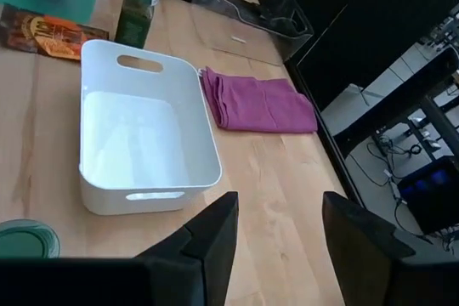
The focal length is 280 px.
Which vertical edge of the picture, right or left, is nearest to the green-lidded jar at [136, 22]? left
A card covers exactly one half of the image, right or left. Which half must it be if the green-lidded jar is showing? right
